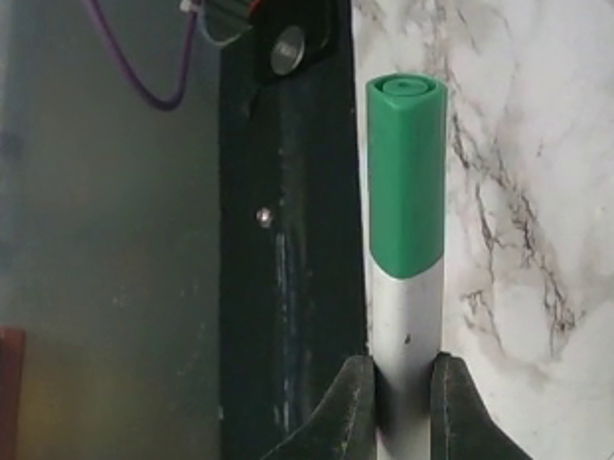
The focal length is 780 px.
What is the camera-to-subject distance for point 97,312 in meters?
0.61

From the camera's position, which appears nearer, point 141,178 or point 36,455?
point 141,178

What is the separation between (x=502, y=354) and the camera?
0.33 m

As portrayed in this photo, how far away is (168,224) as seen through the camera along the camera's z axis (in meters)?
0.56

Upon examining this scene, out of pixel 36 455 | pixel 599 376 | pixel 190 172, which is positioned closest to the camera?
pixel 599 376

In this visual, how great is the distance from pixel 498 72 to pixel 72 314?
416mm

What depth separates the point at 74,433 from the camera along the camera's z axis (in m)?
0.60

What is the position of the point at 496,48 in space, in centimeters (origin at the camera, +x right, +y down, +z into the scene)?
(9.0, -8.6, 36.3)

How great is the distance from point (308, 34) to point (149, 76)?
19.3cm

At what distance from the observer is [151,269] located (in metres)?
0.56

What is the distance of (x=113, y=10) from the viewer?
69.4 cm

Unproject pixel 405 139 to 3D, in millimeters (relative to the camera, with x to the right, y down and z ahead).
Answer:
(15, -13, 114)

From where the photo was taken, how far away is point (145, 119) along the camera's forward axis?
0.61 m

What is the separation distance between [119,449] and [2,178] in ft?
1.22

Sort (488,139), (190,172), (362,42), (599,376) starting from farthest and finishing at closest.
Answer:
(190,172)
(362,42)
(488,139)
(599,376)

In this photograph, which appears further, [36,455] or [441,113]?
[36,455]

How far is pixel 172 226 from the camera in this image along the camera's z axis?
554 mm

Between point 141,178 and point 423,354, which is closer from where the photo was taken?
point 423,354

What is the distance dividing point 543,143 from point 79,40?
520 millimetres

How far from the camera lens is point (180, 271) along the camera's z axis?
533 millimetres

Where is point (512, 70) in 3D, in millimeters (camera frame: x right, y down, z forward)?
(95, -74, 353)

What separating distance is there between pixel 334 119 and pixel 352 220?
0.06 meters

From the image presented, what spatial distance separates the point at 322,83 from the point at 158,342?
0.682ft
